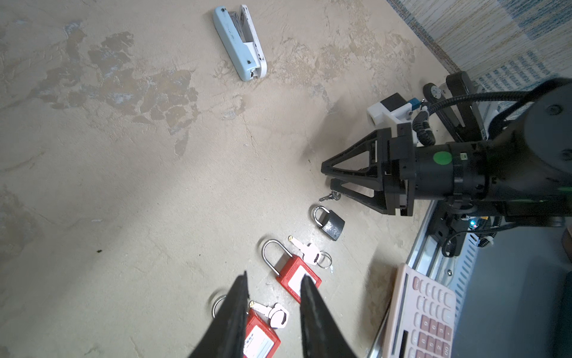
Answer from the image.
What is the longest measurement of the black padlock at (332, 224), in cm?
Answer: approximately 5.1 cm
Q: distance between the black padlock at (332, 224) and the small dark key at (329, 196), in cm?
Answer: approximately 4.1 cm
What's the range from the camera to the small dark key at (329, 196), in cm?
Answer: approximately 31.0 cm
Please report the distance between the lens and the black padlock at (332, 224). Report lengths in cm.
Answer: approximately 29.1 cm
